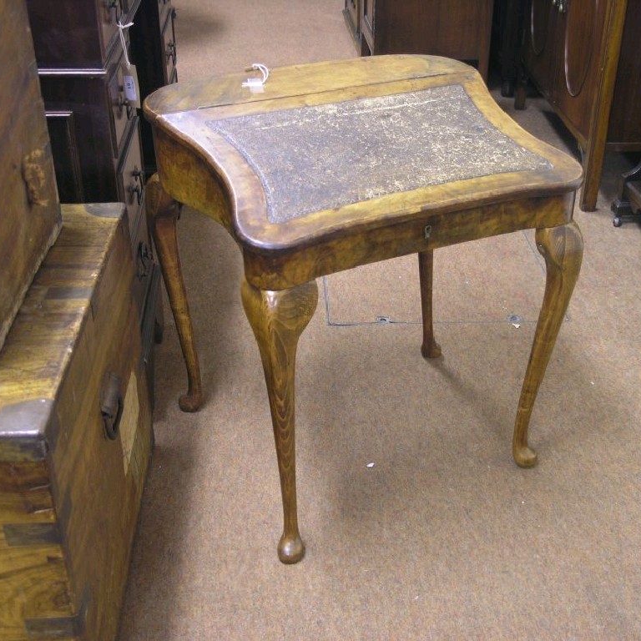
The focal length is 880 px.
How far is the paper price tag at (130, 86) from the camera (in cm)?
173.3
